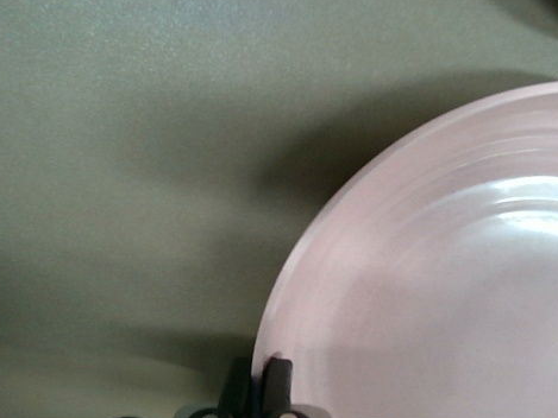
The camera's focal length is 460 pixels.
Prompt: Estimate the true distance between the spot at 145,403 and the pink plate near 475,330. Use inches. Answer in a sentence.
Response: The distance from the spot at 145,403 to the pink plate near 475,330 is 5.1 in.

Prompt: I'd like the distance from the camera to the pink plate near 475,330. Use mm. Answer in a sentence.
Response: Seen from the camera, the pink plate near 475,330 lies at a depth of 163 mm.

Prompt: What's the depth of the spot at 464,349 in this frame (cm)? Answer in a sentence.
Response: The estimated depth of the spot at 464,349 from the camera is 16.5 cm.

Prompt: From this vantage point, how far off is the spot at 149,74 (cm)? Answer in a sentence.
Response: The camera is separated from the spot at 149,74 by 15.0 cm.

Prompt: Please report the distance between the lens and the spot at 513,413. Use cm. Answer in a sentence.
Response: The depth of the spot at 513,413 is 17.1 cm.

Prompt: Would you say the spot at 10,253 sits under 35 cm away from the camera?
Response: Yes

